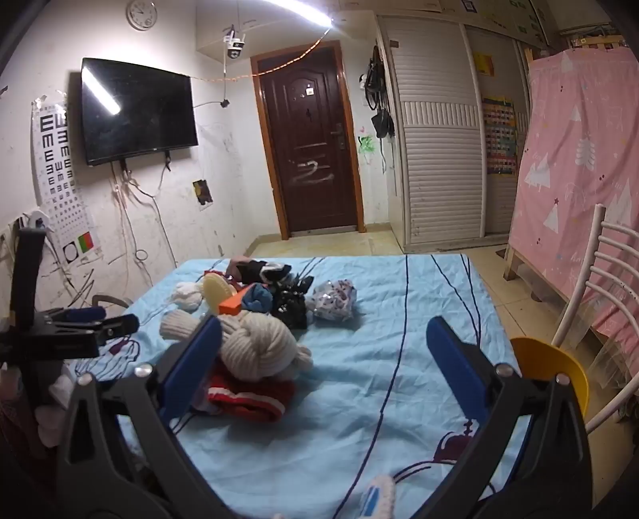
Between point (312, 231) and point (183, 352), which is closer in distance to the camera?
point (183, 352)

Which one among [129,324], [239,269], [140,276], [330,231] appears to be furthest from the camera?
[330,231]

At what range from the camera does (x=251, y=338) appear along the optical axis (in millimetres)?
173

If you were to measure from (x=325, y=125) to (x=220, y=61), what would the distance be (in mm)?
1325

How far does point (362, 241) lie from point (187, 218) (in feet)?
5.162

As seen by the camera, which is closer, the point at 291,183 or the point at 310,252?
the point at 310,252

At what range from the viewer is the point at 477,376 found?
63 millimetres

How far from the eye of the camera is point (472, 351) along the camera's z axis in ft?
0.249

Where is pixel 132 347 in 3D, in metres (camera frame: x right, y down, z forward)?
(-0.272, 0.137, 0.251)

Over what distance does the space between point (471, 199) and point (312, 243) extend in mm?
1587

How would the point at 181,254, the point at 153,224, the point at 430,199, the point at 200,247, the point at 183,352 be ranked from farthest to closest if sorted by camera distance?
the point at 430,199 → the point at 200,247 → the point at 181,254 → the point at 153,224 → the point at 183,352

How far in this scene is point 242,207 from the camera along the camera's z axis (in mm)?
2387

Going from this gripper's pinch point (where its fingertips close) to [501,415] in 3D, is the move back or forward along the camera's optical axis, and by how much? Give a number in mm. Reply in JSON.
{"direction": "back", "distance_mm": 87}

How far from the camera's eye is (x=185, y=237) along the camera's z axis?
1.443 metres

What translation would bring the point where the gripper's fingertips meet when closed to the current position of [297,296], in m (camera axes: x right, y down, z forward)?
(-0.032, 0.016, 0.159)

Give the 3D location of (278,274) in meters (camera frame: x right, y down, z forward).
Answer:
(-0.067, 0.034, 0.364)

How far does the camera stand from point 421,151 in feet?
5.388

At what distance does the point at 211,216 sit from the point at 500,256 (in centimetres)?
239.2

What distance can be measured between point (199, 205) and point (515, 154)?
2.672 m

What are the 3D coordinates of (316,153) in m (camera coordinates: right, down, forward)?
(-0.073, -0.987, 2.348)

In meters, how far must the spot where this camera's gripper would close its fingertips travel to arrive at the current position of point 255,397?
0.099

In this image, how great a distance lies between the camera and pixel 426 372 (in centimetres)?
19.1

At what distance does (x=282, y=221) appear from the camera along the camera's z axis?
8.547 feet

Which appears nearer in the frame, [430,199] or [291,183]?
[430,199]

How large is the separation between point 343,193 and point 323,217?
0.339 metres

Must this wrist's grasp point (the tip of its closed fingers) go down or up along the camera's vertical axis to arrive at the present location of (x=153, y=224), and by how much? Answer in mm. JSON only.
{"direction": "up", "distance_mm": 191}

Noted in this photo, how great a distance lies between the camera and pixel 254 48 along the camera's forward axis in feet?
5.589
